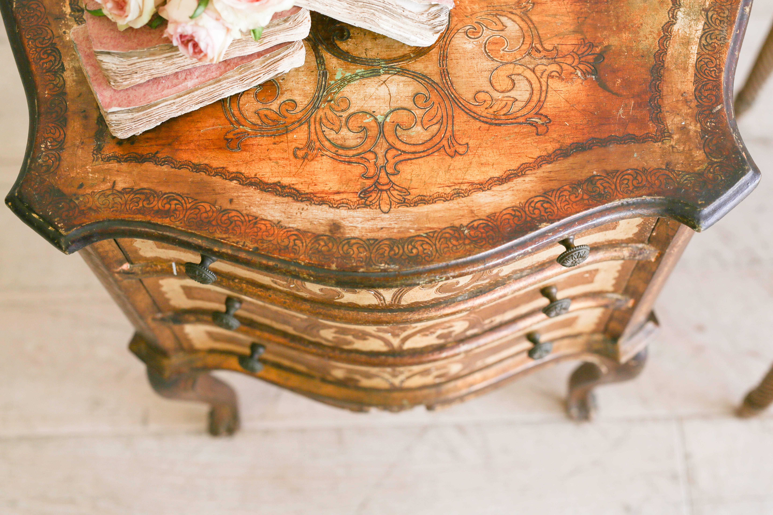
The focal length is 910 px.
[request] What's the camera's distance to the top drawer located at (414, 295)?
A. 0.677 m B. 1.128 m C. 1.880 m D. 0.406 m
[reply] A
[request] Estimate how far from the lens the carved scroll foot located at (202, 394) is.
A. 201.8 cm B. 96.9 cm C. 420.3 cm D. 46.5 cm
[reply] B
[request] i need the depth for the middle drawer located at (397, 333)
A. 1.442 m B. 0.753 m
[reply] B
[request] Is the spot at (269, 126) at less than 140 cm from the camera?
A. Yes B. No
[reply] A
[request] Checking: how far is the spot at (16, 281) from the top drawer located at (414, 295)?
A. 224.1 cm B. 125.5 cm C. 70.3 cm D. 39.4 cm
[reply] C
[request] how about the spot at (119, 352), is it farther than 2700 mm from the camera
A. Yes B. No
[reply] B
